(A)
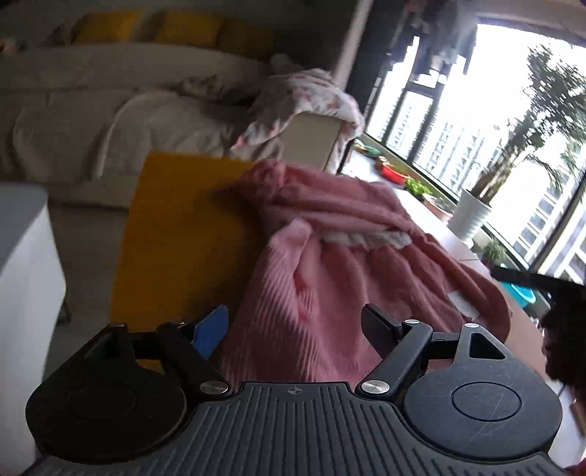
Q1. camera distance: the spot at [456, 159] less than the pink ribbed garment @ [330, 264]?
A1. No.

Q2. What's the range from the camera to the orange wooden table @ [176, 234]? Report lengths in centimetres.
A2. About 25.5 cm from the camera.

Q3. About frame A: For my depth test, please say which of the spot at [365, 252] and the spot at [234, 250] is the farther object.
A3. I think the spot at [365, 252].

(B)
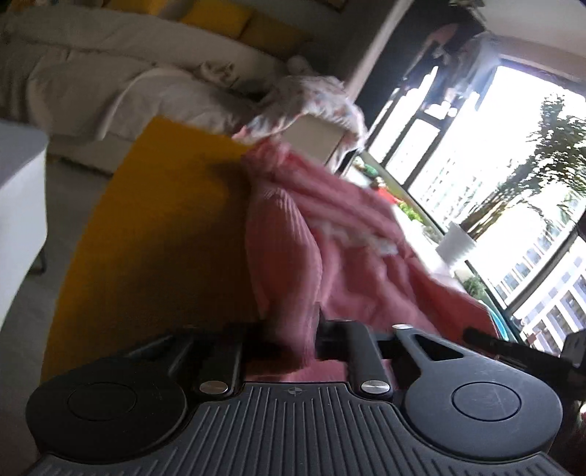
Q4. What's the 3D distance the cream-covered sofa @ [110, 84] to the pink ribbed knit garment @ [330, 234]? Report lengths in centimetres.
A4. Roughly 97.6 cm.

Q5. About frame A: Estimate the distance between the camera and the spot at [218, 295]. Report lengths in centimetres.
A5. About 21.2 cm.

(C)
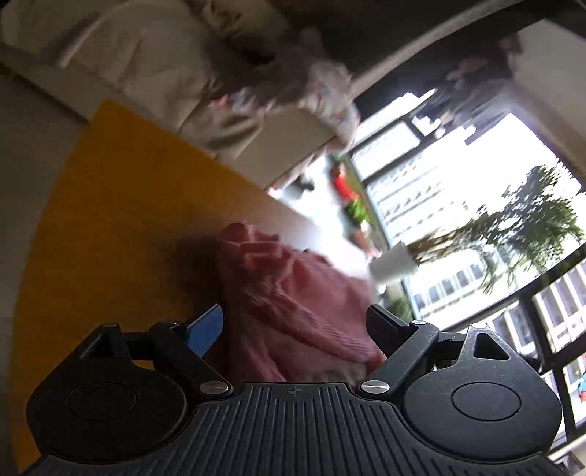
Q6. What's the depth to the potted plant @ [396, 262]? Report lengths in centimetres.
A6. Estimated at 197.2 cm.

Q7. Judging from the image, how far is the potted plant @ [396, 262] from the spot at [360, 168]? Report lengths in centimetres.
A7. Straight line: 171.2 cm.

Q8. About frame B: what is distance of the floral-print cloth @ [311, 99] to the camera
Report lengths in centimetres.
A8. I'd say 84.1 cm.

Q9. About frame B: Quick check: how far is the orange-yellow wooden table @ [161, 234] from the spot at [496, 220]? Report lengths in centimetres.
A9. 215.3 cm

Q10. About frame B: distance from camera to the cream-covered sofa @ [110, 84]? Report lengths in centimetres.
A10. Maybe 69.7 cm.

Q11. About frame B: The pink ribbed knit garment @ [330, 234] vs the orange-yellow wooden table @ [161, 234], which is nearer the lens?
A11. The closer one is the orange-yellow wooden table.

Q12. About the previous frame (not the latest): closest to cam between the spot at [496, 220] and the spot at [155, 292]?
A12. Going with the spot at [155, 292].

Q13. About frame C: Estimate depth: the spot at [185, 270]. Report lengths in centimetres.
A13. Depth: 22.5 cm.

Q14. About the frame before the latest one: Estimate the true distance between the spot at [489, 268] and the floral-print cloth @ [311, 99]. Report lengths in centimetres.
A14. Approximately 191.4 cm.

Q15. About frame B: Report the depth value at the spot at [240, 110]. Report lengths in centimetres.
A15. Its depth is about 97.0 cm.

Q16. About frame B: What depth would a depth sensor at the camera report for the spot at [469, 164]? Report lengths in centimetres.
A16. It's roughly 222.1 cm from the lens.

